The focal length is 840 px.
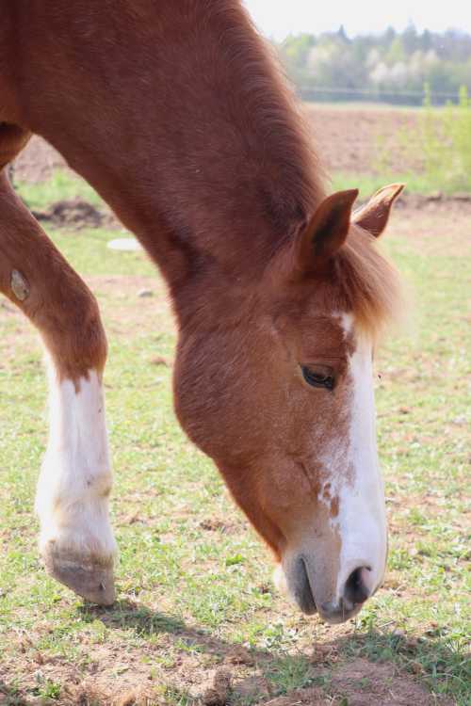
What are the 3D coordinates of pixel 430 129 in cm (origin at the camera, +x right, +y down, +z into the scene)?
(424, -485, 1825)

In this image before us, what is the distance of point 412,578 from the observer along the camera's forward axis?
322 cm

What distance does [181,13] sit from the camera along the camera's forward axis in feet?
8.81

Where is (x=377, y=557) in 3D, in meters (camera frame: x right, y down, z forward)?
(0.39, 0.57, 2.34)

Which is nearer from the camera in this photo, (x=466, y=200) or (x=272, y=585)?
(x=272, y=585)

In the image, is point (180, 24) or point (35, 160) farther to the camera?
point (35, 160)

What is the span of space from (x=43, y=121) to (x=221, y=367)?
3.42 ft

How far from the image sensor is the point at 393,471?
4.29 m

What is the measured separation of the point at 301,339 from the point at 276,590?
1.14 meters

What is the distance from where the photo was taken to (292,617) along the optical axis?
2.93 metres

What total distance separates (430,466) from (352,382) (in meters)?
2.12

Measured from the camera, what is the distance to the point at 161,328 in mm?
7117

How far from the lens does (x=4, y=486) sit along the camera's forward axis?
3900 mm

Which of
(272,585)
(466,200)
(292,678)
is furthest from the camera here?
(466,200)

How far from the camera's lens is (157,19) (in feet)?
8.81

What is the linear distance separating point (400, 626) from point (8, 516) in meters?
1.73

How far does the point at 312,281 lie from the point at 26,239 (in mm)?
1344

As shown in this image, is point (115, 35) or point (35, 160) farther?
point (35, 160)

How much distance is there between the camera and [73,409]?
3.10 metres

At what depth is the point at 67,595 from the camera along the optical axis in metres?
3.04

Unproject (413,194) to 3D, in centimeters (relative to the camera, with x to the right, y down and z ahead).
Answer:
(354, -316, 1677)

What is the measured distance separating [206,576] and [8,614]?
2.42ft

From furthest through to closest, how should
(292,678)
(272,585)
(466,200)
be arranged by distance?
(466,200) → (272,585) → (292,678)
